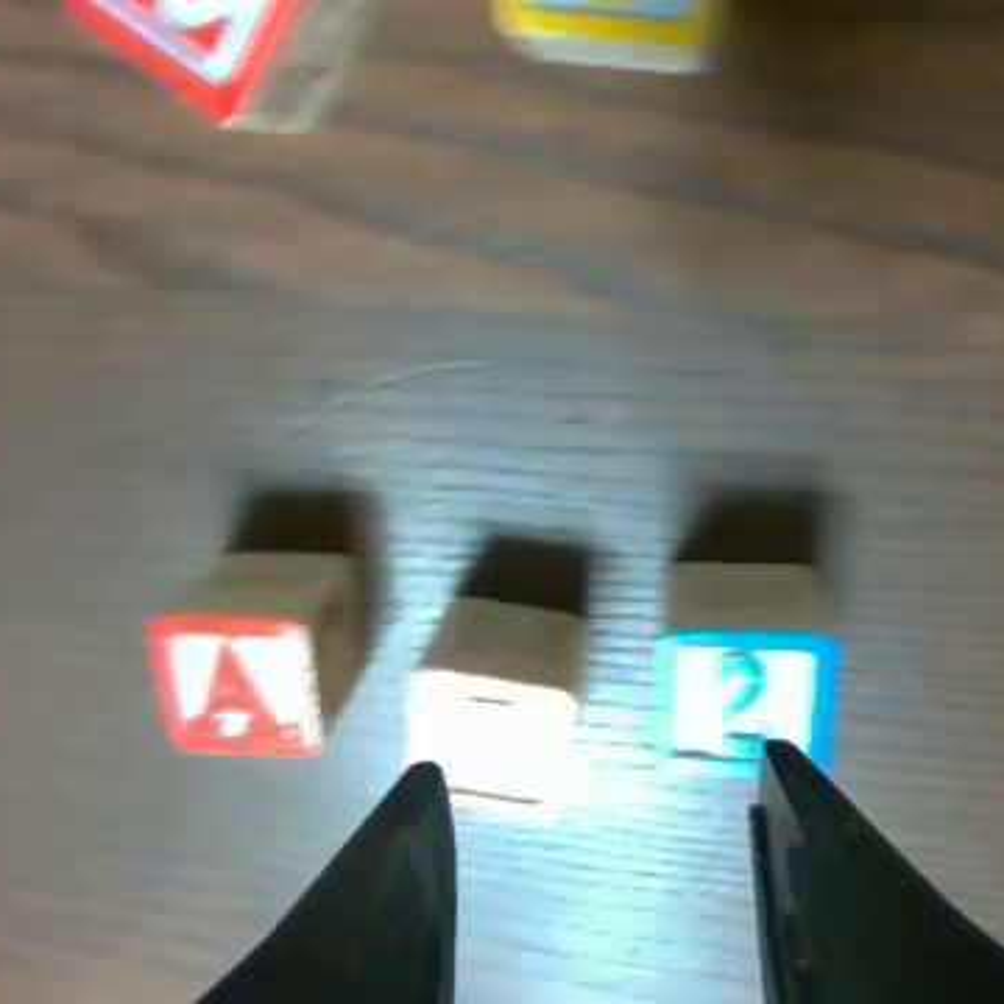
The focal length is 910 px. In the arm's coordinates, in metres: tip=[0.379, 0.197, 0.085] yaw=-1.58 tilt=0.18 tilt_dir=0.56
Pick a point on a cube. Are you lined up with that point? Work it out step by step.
Cube: pixel (746, 645)
Going straight down, the gripper lands at: (626, 545)
Error right in the picture ~ 0.022 m
Error up in the picture ~ -0.008 m
Picture right, in the arm's axes = (cos(yaw), sin(yaw)) = (cos(-1.58), sin(-1.58)) = (-0.009, -1.000)
Picture up, in the arm's axes = (-sin(yaw), cos(yaw)) = (1.000, -0.009)
Move = error right * picture right + error up * picture up = 0.022 * (-0.009, -1.000) + (-0.008) * (1.000, -0.009) = (-0.008, -0.022) m
Goal = tip + move = (0.379, 0.197) + (-0.008, -0.022) = (0.371, 0.175) m
Length of the move = sqrt((-0.008)**2 + (-0.022)**2) = 0.023 m
Lined up (within 0.02 m)? 0.023 >= 0.02, so no
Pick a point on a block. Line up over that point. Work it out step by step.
Block: pixel (257, 631)
Going straight down, the gripper lands at: (626, 545)
Error right in the picture ~ -0.065 m
Error up in the picture ~ -0.010 m
Picture right, in the arm's axes = (cos(yaw), sin(yaw)) = (cos(-1.58), sin(-1.58)) = (-0.009, -1.000)
Picture up, in the arm's axes = (-sin(yaw), cos(yaw)) = (1.000, -0.009)
Move = error right * picture right + error up * picture up = -0.065 * (-0.009, -1.000) + (-0.010) * (1.000, -0.009) = (-0.009, 0.065) m
Goal = tip + move = (0.379, 0.197) + (-0.009, 0.065) = (0.370, 0.262) m
Length of the move = sqrt((-0.009)**2 + 0.065**2) = 0.066 m
Lined up to begin with (within 0.02 m)? 0.066 >= 0.02, so no
